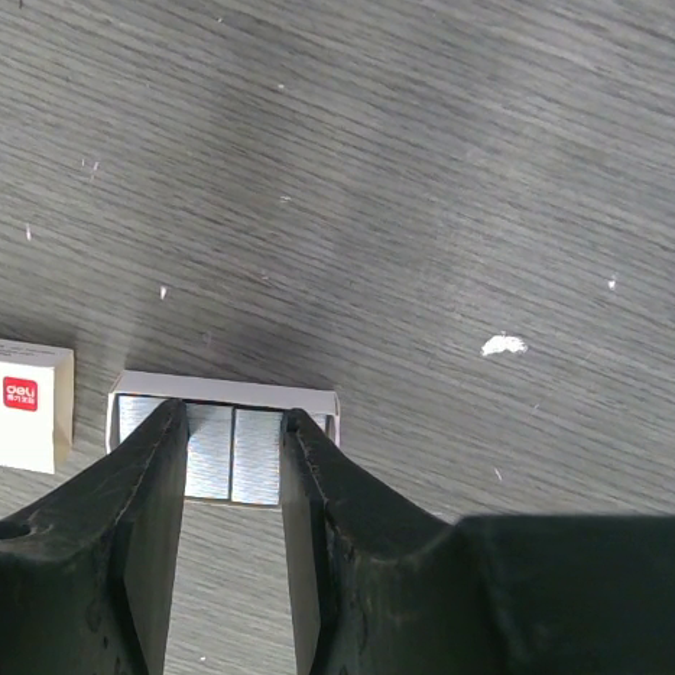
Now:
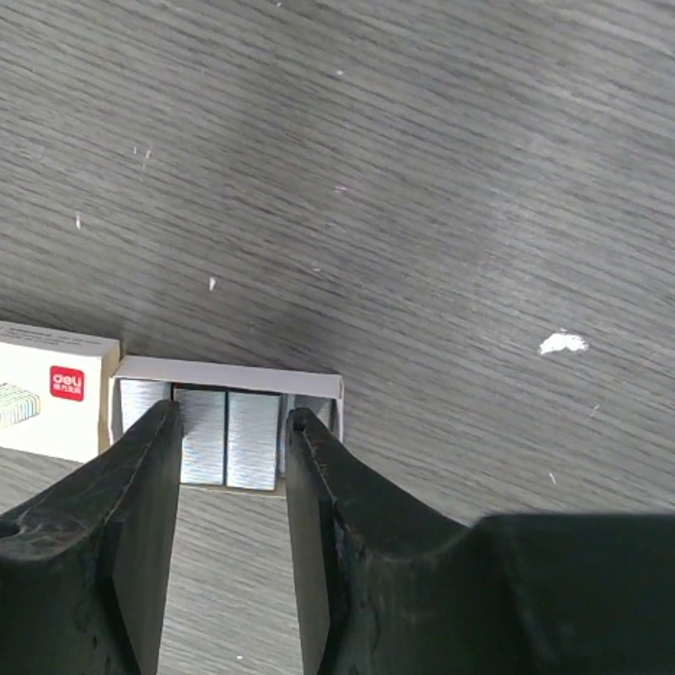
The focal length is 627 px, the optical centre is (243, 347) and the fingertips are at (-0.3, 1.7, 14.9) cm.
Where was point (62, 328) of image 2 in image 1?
[16, 339]
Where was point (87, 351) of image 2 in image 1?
[40, 362]
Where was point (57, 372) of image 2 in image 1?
[10, 382]
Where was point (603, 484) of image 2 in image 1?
[546, 480]
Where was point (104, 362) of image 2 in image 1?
[58, 372]
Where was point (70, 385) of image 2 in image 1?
[23, 395]
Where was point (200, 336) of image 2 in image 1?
[153, 344]
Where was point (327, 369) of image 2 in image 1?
[282, 375]
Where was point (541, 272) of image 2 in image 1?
[480, 277]
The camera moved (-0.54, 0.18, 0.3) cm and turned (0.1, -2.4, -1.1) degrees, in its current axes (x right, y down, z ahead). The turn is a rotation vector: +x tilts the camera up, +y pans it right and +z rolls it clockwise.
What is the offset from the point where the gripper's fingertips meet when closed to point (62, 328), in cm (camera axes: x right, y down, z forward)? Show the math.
Same point in image 1: (16, 339)
Lens distortion: small
Without the rotation = (16, 339) rotated by (-0.1, 2.4, 1.1) degrees = (45, 336)
Parallax in x = 45 - 62 = -17 px
Pixels from centre = 45 - 243 = -198 px
Depth = (focal length * move right - pixels from centre * move ahead) / parallax = (627 * (-0.54) - (-198) * 0.3) / (-17) = (-338.58 - (-59.4)) / (-17) = -279.18 / (-17) = 16.4 cm
Right of the camera = (x - centre x) * depth / focal length = (62 - 243) * 16.4 / 627 = -4.7 cm
Down from the camera = (y - centre y) * depth / focal length = (328 - 347) * 16.4 / 627 = -0.5 cm
From the fingertips = (right, down, depth) - fingertips = (-4.7, -0.5, 16.4) - (-0.3, 1.7, 14.9) = (-4.4, -2.2, 1.5) cm
If I closed now, would that point be between the fingertips? no
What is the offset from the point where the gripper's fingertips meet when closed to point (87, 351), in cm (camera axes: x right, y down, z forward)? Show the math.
Same point in image 1: (40, 362)
Lens distortion: small
Without the rotation = (40, 362) rotated by (-0.1, 2.4, 1.1) degrees = (68, 359)
Parallax in x = 68 - 87 = -19 px
Pixels from centre = 68 - 243 = -175 px
Depth = (focal length * move right - pixels from centre * move ahead) / parallax = (627 * (-0.54) - (-175) * 0.3) / (-19) = (-338.58 - (-52.5)) / (-19) = -286.08 / (-19) = 15.1 cm
Right of the camera = (x - centre x) * depth / focal length = (87 - 243) * 15.1 / 627 = -3.8 cm
Down from the camera = (y - centre y) * depth / focal length = (351 - 347) * 15.1 / 627 = 0.1 cm
From the fingertips = (right, down, depth) - fingertips = (-3.8, 0.1, 15.1) - (-0.3, 1.7, 14.9) = (-3.5, -1.6, 0.2) cm
If I closed now, would that point be between the fingertips? maybe
